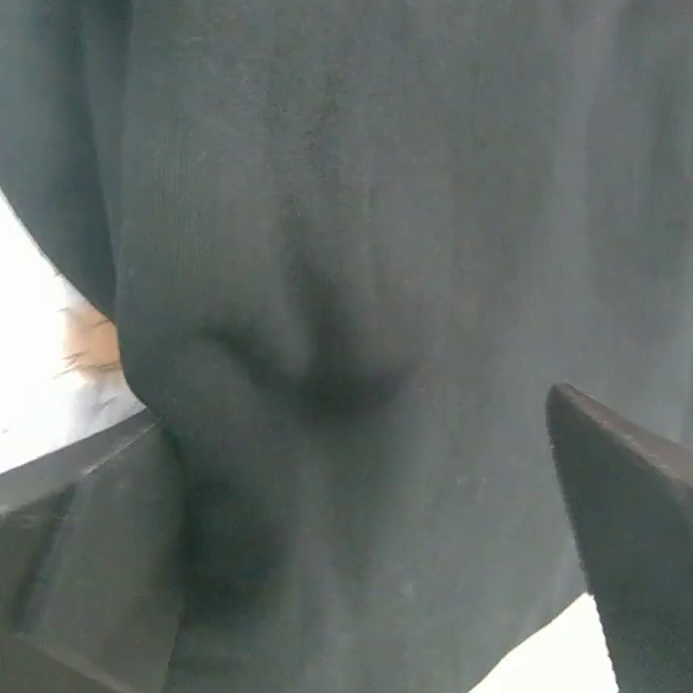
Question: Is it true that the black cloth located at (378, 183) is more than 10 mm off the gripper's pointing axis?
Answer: Yes

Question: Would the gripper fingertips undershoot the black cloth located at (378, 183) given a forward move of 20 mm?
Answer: Yes

